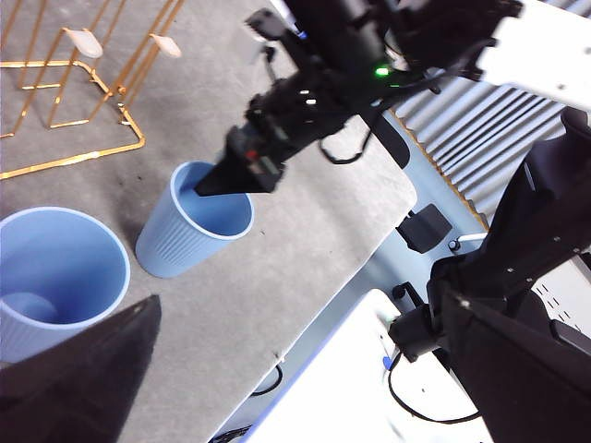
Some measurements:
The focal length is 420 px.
Query: Find the real distance, not the image one, between the rack at pixel column 76, row 123 and the spot at column 424, row 381. Answer in metres.
Result: 0.556 metres
Query: Can you measure the spot at column 244, row 246 to the spot at column 404, row 49 in metres?
Result: 0.303 metres
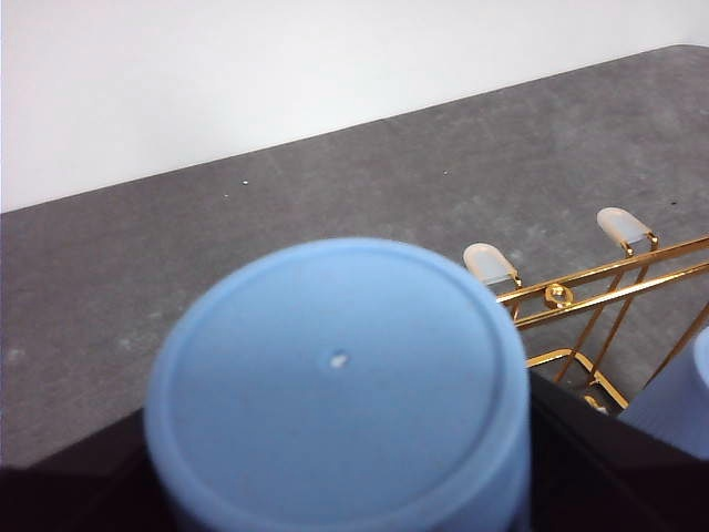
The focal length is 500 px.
Query: Find the real distance, not the image one, between the spot at column 557, row 147 and the spot at column 363, row 142. Answer in metres.
Result: 0.227 metres
Query: Can you measure the spot at column 160, row 285 to the spot at column 189, row 220 in metres?
Result: 0.092 metres
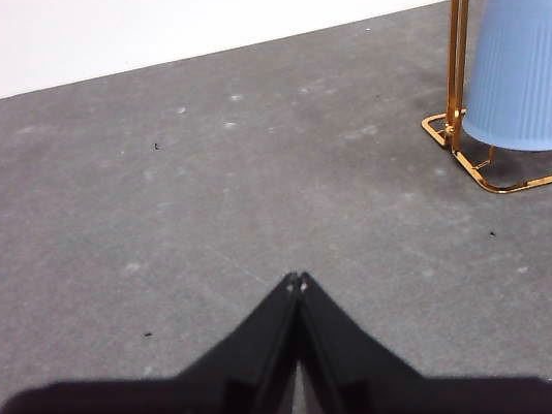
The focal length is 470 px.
Query: Find the real distance, not the image one, between the rack at pixel column 476, row 167 and the spot at column 330, row 21. Answer in metres.
Result: 0.455 metres
Query: Can you measure the spot at column 143, row 355 to the spot at column 251, row 52 in metres?
Result: 0.512 metres
